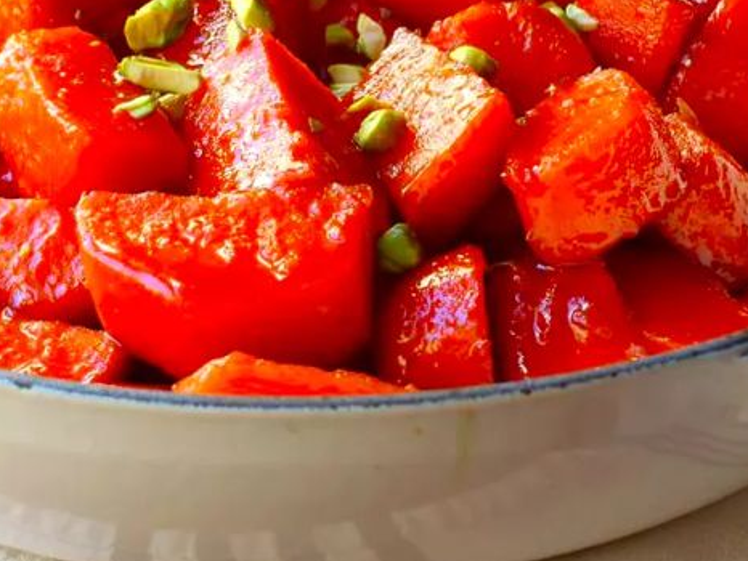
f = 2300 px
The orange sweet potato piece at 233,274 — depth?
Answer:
Approx. 39.6 cm.
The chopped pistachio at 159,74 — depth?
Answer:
Approx. 45.9 cm.
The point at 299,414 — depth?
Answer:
Approx. 34.5 cm.
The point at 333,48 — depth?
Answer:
Approx. 49.2 cm.
